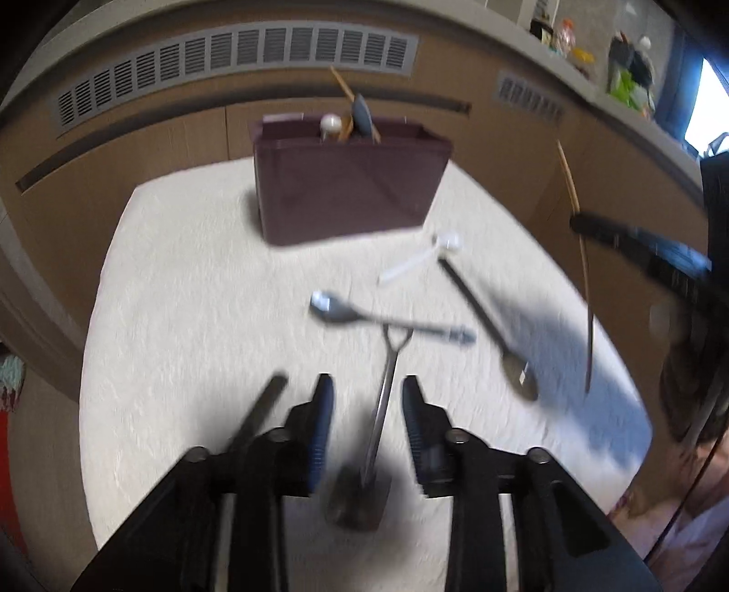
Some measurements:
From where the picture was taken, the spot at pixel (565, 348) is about 9 inches away.
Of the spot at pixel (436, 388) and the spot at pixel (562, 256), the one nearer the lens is the spot at pixel (436, 388).
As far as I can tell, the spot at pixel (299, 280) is 9 inches from the camera.
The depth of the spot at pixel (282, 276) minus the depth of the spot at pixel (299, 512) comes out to 4 inches.
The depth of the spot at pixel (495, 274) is 11 inches.
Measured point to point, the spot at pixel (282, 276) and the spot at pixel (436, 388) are 6 inches apart.
